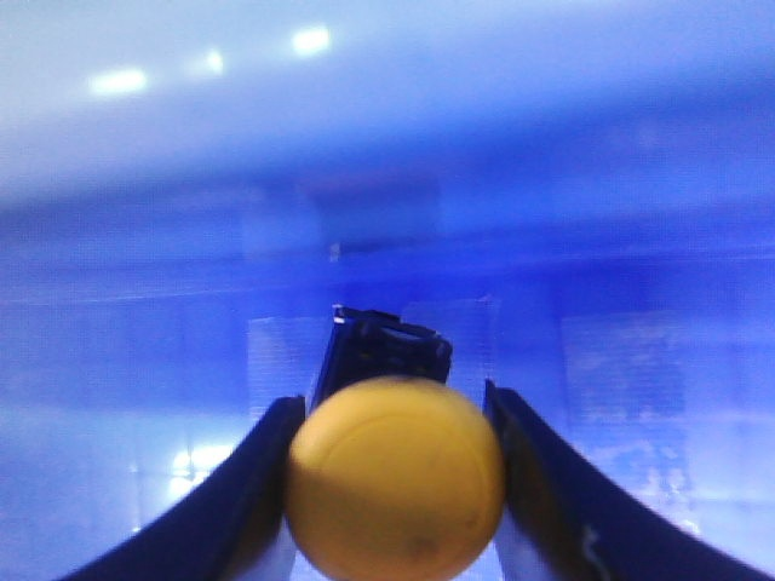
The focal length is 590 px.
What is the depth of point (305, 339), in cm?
19.9
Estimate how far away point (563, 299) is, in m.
0.173
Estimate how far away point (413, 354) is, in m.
0.133
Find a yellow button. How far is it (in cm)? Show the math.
Position in the image: (396, 476)
Edges: (288, 479), (503, 479)
Span in the image = 503 - 288 = 215 px
Actual span ≈ 3.4 cm
Distance = focal length · actual span / span in the image = 590 · 3.4 / 215 = 9.3 cm
